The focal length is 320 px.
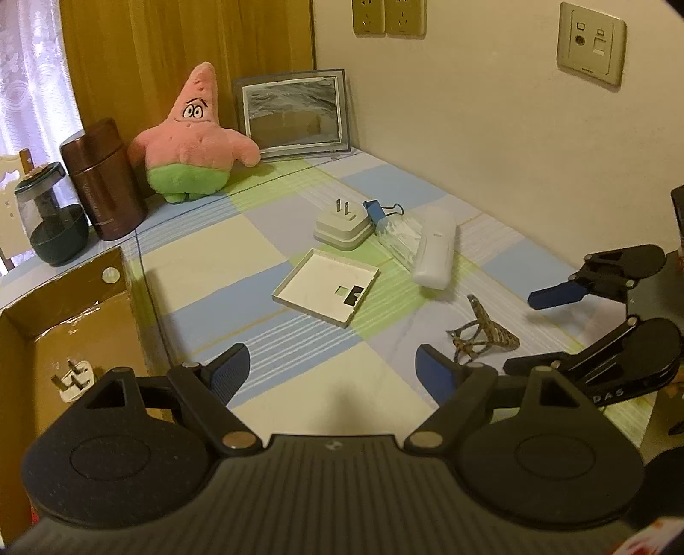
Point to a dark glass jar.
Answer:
(49,214)

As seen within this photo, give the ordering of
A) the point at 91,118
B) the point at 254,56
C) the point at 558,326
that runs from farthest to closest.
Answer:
1. the point at 254,56
2. the point at 91,118
3. the point at 558,326

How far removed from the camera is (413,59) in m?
0.411

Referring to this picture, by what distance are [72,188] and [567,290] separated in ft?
2.193

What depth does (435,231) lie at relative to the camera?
0.327 m

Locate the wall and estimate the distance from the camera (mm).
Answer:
(513, 107), 324 mm

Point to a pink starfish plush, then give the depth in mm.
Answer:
[193,137], 435 mm

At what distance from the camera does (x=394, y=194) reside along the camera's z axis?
48.2 centimetres

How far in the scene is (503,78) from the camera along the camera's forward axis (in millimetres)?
312

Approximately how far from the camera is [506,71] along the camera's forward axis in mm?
302

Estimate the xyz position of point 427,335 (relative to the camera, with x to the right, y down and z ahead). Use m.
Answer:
(0.089, 0.060, 0.288)

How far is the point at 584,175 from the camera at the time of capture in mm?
282

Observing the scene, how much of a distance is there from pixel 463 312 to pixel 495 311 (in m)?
0.037

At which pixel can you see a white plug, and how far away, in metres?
(75,378), 0.225 metres

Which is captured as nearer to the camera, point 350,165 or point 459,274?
point 459,274

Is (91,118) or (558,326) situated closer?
(558,326)

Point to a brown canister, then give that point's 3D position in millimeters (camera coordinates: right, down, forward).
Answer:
(103, 179), at (-361, -144, 392)

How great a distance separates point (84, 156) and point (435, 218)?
0.511m

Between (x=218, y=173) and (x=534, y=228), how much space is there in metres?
0.492

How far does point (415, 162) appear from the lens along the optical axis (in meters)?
0.522

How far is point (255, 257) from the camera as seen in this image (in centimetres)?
38.8

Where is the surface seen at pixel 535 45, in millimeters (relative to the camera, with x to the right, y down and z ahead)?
(240, -267, 248)
